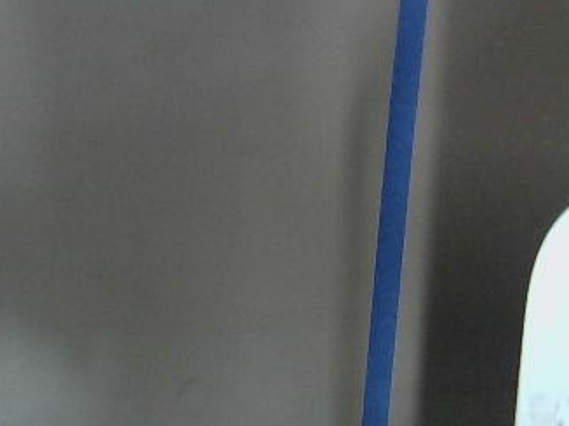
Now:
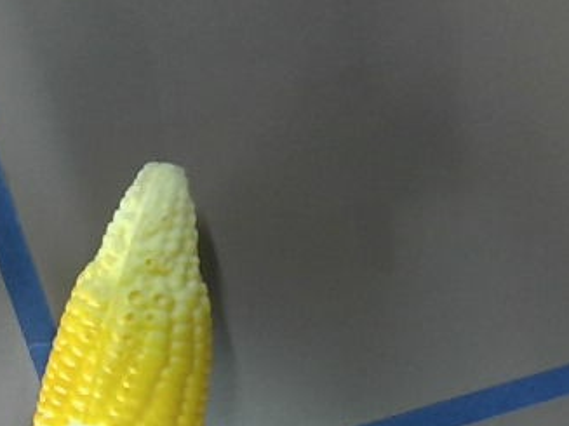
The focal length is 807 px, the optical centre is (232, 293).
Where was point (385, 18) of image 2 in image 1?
[41, 154]
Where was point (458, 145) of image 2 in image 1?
[81, 292]
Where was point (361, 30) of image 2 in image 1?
[14, 157]
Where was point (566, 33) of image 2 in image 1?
[208, 222]
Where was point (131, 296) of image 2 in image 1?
out of view
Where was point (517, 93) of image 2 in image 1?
[150, 261]
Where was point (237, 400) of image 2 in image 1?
out of view
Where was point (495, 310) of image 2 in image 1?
out of view
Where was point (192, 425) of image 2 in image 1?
out of view
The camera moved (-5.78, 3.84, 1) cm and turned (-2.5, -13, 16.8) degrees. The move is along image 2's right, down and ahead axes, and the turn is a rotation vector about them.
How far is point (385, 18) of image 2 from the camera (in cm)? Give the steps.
In image 1: (41, 154)
Lens distortion: small
Corrected for the turn = (41, 154) rotated by (2.5, 13, -16.8) degrees = (188, 156)
Disparity in x = 188 - 385 = -197 px
Pixels from centre = 188 - 232 = -44 px
Depth = (focal length * move right - pixels from centre * move ahead) / disparity = (807 * (-5.78) - (-44) * 1) / (-197) = (-4664.46 - (-44)) / (-197) = -4620.46 / (-197) = 23.5 cm
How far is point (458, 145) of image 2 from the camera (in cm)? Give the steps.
In image 1: (81, 292)
Lens distortion: small
Corrected for the turn = (81, 292) rotated by (2.5, 13, -16.8) degrees = (264, 274)
Disparity in x = 264 - 458 = -194 px
Pixels from centre = 264 - 232 = 32 px
Depth = (focal length * move right - pixels from centre * move ahead) / disparity = (807 * (-5.78) - 32 * 1) / (-194) = (-4664.46 - 32) / (-194) = -4696.46 / (-194) = 24.2 cm
